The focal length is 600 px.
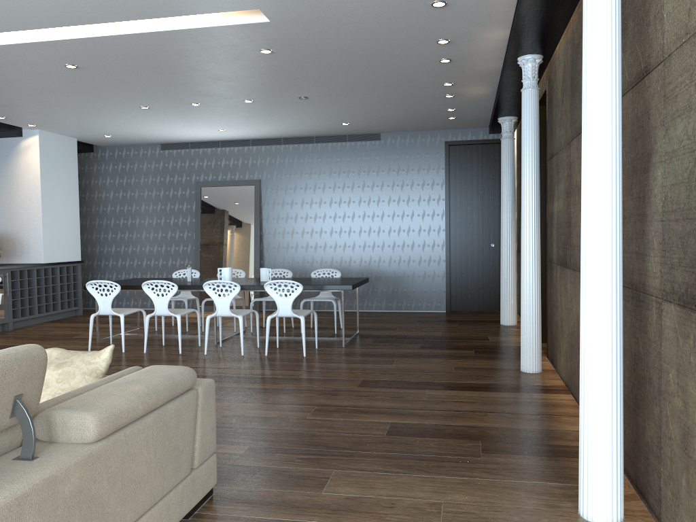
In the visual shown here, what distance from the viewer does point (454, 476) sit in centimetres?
322

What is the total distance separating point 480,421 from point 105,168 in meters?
9.19

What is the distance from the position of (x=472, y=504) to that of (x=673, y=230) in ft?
5.06

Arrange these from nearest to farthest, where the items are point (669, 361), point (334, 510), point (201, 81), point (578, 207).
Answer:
point (669, 361) < point (334, 510) < point (578, 207) < point (201, 81)

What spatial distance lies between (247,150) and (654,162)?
8.59m

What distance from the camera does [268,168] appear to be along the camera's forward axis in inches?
412

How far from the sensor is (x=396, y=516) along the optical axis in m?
2.77

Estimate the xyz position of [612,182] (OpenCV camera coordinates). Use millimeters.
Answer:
(1144, -340, 2611)

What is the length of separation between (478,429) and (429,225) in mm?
6244

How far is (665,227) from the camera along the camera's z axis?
8.26 feet

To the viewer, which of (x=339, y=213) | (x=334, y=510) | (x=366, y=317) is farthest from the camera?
(x=339, y=213)

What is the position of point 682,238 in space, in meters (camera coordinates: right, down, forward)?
(1.29, -0.09, 2.33)

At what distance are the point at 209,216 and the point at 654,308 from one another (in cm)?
888

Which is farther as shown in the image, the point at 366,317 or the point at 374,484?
the point at 366,317

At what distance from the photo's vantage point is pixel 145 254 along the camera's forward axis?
432 inches

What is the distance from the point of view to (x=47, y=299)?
9.60m

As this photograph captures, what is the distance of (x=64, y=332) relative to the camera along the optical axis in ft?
27.8

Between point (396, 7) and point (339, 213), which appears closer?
point (396, 7)

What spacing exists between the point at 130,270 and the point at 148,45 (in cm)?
648

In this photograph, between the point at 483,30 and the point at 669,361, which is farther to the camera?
the point at 483,30

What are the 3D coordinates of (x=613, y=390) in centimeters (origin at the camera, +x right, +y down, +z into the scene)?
(116, 57, 264)

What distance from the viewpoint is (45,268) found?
943 cm

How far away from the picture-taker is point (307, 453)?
3599 mm
